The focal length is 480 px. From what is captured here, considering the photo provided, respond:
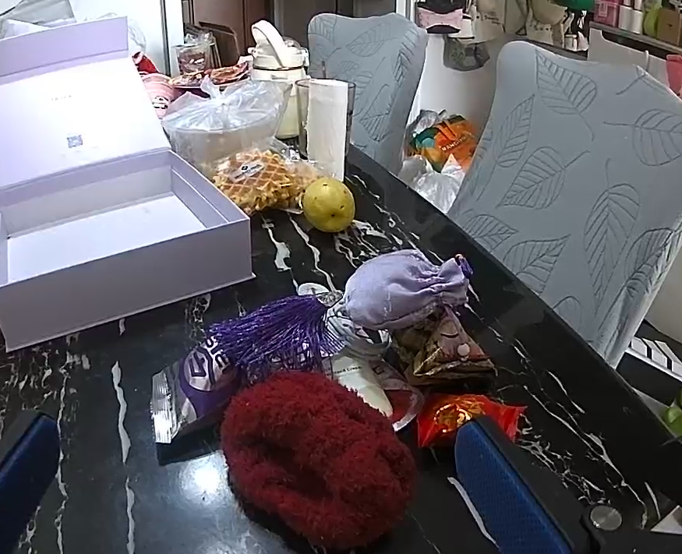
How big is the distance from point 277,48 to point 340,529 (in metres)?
0.657

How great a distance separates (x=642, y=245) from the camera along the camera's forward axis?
525mm

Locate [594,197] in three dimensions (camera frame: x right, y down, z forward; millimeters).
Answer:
(361, -108, 600)

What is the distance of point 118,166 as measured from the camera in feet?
1.641

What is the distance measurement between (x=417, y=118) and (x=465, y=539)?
2215mm

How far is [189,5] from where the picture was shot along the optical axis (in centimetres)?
341.4

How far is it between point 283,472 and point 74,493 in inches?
4.82

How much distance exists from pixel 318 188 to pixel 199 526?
1.104 feet

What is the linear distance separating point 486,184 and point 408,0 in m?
1.565

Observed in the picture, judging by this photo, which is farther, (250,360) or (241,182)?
(241,182)

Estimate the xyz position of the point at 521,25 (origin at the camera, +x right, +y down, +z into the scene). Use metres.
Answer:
(1.019, -1.313, 2.182)

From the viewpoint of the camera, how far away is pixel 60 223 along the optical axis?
0.477 meters

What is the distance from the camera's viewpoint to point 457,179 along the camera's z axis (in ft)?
6.708

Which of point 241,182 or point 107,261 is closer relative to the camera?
point 107,261

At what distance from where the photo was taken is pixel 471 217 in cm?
78.6

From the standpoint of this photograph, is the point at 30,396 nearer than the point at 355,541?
No

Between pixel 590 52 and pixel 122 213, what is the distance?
1789 millimetres

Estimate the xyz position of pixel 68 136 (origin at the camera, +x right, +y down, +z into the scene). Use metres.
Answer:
(-0.321, -0.172, 0.488)

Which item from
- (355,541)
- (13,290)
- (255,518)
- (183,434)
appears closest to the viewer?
(355,541)

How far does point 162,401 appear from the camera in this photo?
0.275 m

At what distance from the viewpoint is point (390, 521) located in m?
0.202

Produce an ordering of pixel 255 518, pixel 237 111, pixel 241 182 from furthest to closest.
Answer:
pixel 237 111 → pixel 241 182 → pixel 255 518

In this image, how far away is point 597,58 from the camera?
1502 millimetres
